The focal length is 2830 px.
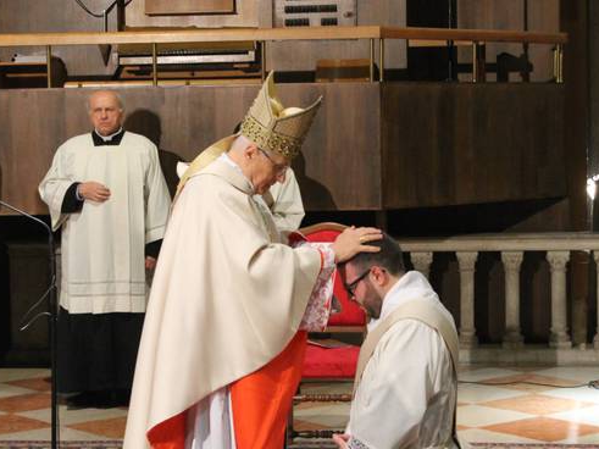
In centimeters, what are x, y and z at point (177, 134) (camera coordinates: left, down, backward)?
(77, -57, -1787)

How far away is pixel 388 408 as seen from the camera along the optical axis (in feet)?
26.9

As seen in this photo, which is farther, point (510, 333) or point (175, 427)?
point (510, 333)

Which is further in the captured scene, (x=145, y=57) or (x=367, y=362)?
(x=145, y=57)

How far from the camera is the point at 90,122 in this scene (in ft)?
58.3

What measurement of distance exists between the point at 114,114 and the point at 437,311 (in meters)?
8.15

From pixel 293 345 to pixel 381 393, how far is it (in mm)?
1928

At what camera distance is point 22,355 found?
1935 centimetres

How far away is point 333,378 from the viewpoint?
13.3 m

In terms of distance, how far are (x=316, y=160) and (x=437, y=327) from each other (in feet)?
31.4

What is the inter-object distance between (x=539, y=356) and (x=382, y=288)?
33.8 feet

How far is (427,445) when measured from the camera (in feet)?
27.7

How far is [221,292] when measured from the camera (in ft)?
32.2

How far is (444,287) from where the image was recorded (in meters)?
19.7

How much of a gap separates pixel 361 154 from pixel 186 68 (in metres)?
4.25

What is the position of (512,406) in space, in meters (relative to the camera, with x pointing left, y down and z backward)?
(-1.21, 1.03, -16.00)

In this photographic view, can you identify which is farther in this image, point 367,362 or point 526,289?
point 526,289

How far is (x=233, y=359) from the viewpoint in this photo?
9.85 metres

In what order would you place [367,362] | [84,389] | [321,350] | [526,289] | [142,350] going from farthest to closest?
1. [526,289]
2. [84,389]
3. [321,350]
4. [142,350]
5. [367,362]

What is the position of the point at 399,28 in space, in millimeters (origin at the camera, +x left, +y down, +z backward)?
(-625, -1222, -17666)

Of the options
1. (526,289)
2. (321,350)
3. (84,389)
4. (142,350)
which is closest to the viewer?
(142,350)

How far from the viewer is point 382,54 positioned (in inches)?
682

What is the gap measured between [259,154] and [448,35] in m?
8.51
